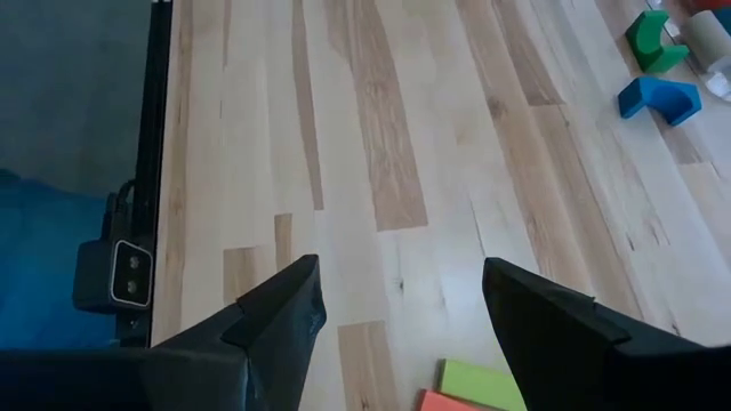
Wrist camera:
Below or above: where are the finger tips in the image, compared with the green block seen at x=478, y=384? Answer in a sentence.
The finger tips appear above the green block seen at x=478, y=384 in the image.
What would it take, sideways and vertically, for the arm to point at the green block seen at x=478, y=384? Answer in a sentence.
Depth aside, aligning with the green block seen at x=478, y=384 needs a move of 67 millimeters to the right and 160 millimeters down.
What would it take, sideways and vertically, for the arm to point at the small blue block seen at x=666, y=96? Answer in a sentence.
Depth aside, aligning with the small blue block seen at x=666, y=96 needs a move of 289 millimeters to the right and 30 millimeters up.
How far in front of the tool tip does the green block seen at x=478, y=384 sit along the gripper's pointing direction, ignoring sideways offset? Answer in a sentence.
Measured along the approach axis, the fingertips are short of the green block seen at x=478, y=384 by 111 millimeters.
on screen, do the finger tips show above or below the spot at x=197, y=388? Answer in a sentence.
In the image, the finger tips are above the spot at x=197, y=388.
